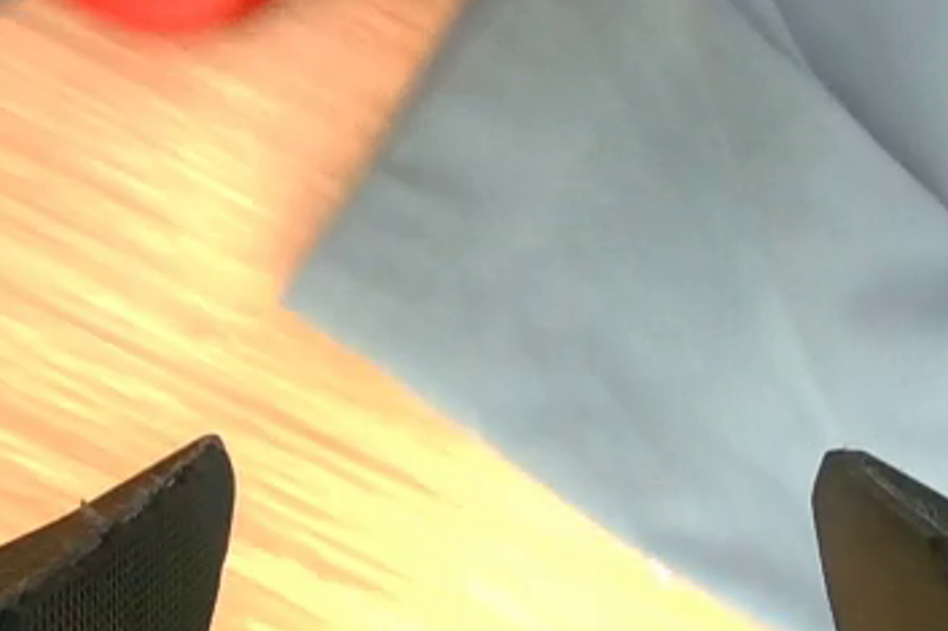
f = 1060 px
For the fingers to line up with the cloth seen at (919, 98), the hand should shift 8 cm right.
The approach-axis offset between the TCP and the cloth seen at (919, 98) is 9 cm.
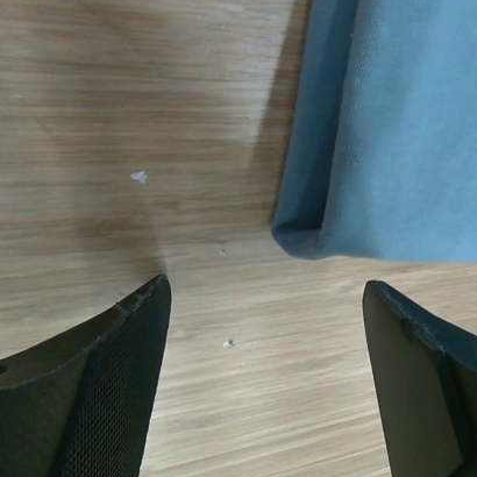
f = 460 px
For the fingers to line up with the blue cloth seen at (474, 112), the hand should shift 7 cm right.
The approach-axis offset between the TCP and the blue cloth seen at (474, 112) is 4 cm.
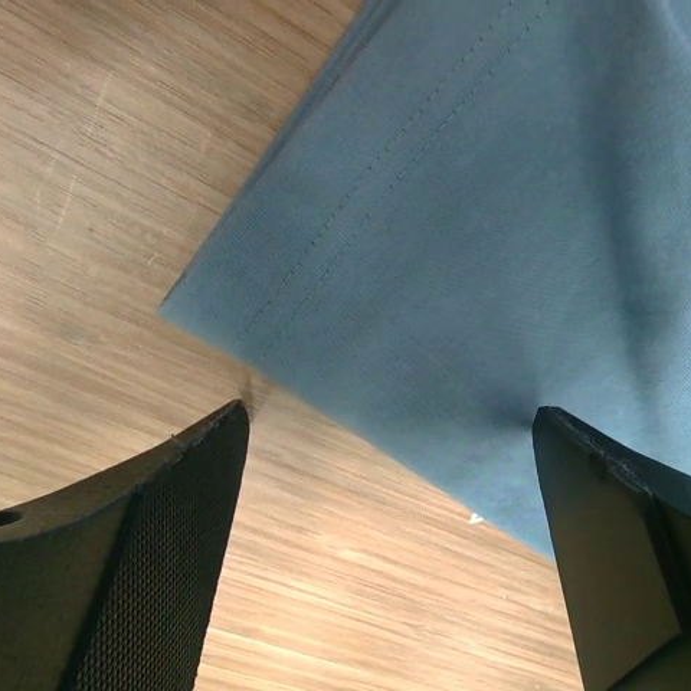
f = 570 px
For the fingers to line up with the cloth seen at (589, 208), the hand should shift 5 cm right.
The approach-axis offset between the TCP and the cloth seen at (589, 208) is 3 cm.
